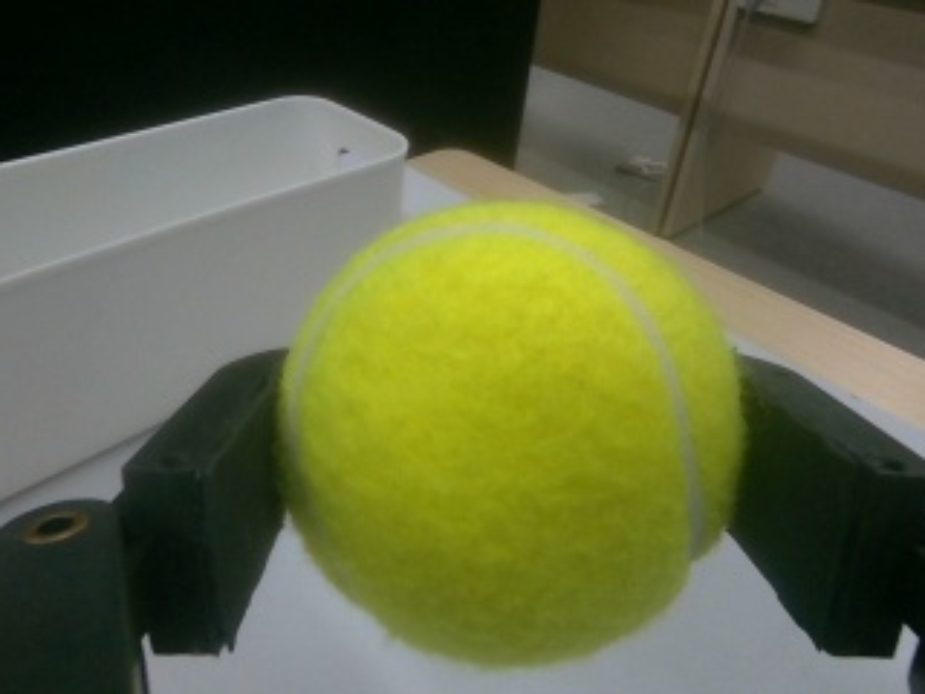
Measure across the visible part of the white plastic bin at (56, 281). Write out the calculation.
Real size ≈ 13.2 cm
Edges: (70, 147), (136, 432)
Apparent size = √((136 − 70)² + (432 − 147)²) = 293 px
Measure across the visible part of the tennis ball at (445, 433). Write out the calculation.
Real size ≈ 5.9 cm
Edges: (281, 433), (741, 433)
Apparent size = 741 − 281 = 460 px
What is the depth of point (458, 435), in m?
0.07
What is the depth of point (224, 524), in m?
0.07
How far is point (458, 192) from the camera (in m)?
0.47
